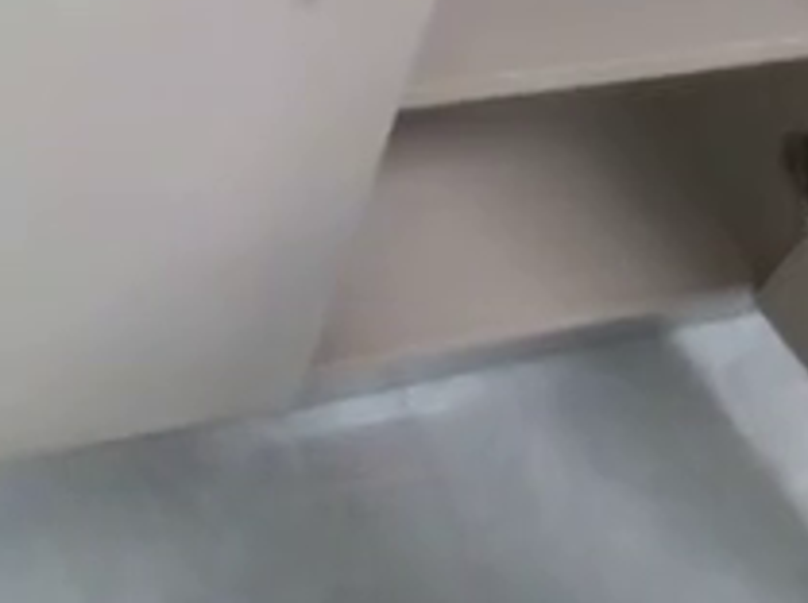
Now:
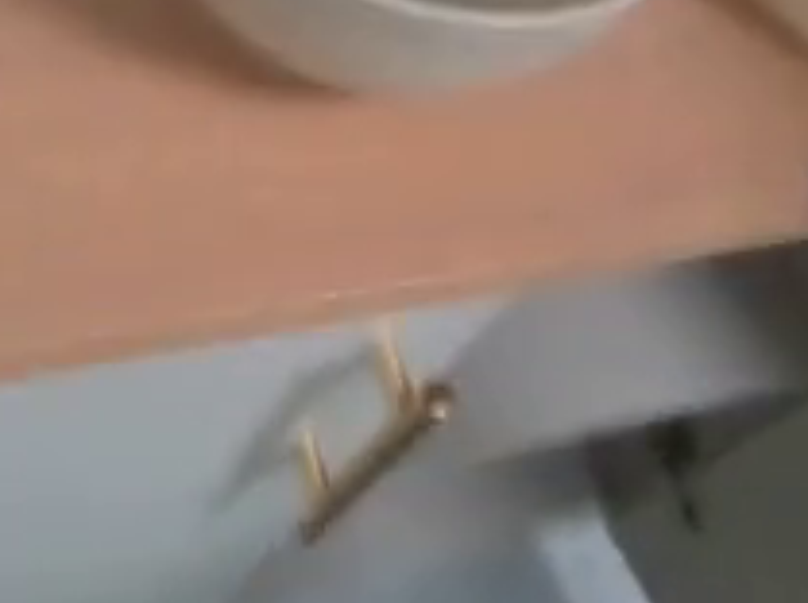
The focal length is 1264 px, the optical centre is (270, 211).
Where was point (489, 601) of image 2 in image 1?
[635, 418]
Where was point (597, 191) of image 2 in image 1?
out of view
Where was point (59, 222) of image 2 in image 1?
out of view
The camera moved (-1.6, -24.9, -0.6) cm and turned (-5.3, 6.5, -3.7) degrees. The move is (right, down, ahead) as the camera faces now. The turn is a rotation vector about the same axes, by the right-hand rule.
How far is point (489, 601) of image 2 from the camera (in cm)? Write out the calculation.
Same point in image 1: (635, 418)
Lens distortion: small
Corrected for the turn = (635, 418) rotated by (5.3, -6.5, 3.7) degrees = (471, 313)
Shift in y = 313 - 601 = -288 px
Pixels from centre = 313 - 211 = 102 px
Depth = (focal length * move down - pixels from centre * move ahead) / shift = (1264 * (-24.9) - 102 * (-0.6)) / (-288) = (-31473.6 - (-61.2)) / (-288) = -31412.4 / (-288) = 109.1 cm
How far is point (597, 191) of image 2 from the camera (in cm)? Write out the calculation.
Same point in image 1: out of view, so can't triangulate
Depth by eye ≈ 31.8 cm
